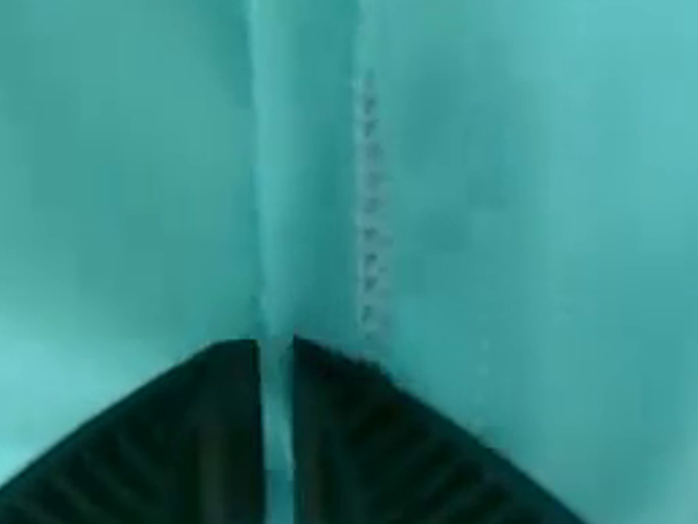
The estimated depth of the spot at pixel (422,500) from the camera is 0.11 metres.
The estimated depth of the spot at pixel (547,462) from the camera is 0.13 metres.
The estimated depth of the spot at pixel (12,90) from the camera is 0.12 metres.
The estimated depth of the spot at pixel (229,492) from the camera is 0.12 metres.
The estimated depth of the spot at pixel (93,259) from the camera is 0.12 metres.
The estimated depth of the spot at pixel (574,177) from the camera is 0.12 metres.
